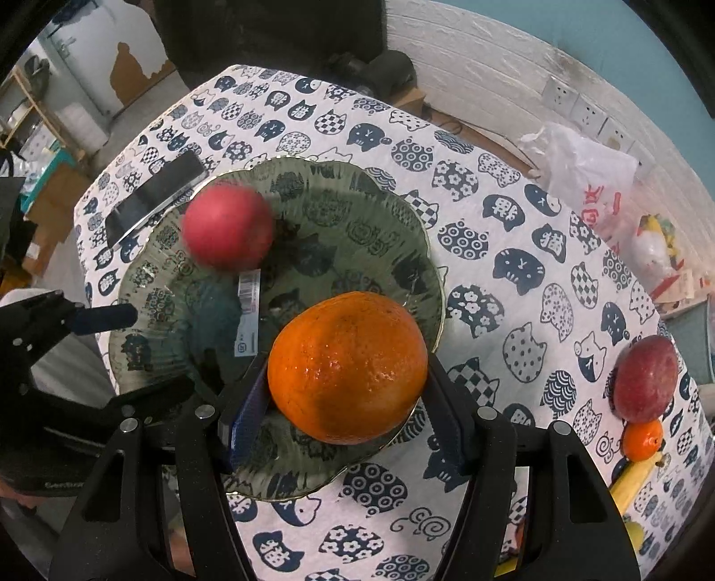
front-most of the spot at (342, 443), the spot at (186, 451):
The spot at (186, 451).
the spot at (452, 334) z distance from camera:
16.9 centimetres.
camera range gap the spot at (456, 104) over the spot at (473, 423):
58.4 centimetres.
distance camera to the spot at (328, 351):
8.6 centimetres.
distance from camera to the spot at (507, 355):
15.5 centimetres.
